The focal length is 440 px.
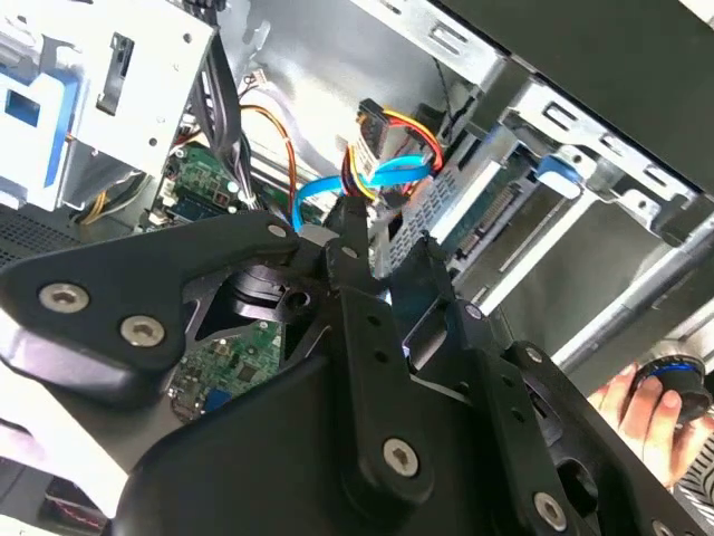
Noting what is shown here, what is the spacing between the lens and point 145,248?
0.082m

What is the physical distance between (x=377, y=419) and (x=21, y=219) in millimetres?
345

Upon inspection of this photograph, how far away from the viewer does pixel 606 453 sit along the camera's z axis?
0.090 m

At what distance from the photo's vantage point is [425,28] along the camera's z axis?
0.447 feet

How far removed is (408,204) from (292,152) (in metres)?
0.095

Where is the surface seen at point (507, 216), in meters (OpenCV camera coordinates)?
(0.064, -0.021, 0.187)

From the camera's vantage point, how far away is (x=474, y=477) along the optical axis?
2.91 inches

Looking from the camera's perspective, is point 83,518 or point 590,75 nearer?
point 590,75

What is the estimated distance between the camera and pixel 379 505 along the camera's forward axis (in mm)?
59

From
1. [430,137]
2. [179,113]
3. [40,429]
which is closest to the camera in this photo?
[40,429]

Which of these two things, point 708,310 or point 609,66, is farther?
point 708,310

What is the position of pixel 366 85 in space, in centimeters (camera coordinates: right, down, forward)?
(0.8, -12.4, 30.5)

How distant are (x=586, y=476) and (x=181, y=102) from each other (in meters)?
0.165

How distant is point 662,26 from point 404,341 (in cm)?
12.1

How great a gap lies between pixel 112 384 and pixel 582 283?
0.801 ft

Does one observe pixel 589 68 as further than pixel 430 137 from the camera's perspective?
No

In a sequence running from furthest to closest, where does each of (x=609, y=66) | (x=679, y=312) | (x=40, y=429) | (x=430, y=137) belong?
(x=430, y=137) > (x=679, y=312) > (x=609, y=66) > (x=40, y=429)

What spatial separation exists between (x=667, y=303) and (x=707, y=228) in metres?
0.033

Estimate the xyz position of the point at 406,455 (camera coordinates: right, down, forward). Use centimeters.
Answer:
(0.8, 2.8, 6.4)

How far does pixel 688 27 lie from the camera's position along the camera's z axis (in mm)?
130

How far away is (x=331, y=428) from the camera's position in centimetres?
7.0

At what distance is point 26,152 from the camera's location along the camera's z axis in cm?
15.9

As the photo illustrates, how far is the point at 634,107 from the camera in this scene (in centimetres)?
14.2
